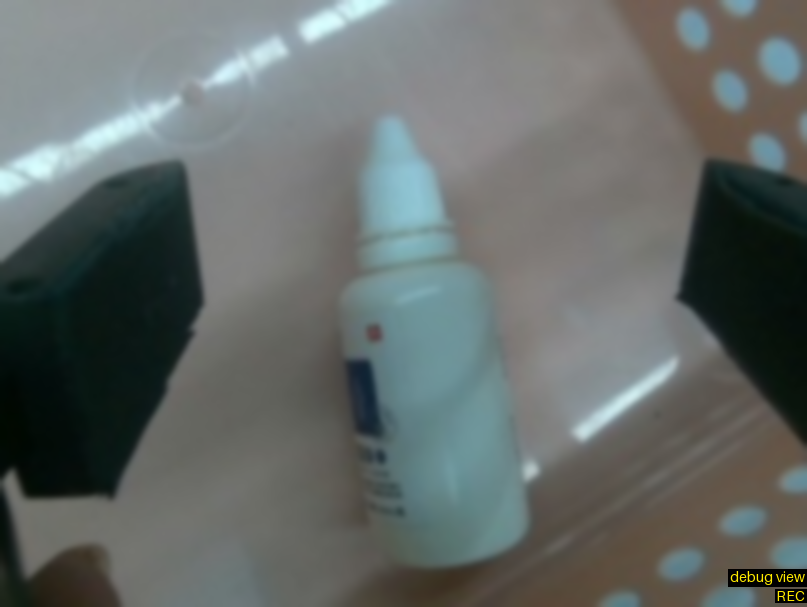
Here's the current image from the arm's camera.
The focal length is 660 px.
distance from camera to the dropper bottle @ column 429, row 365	12 centimeters.
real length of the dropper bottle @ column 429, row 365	8 centimeters.
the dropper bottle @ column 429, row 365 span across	3 centimeters.
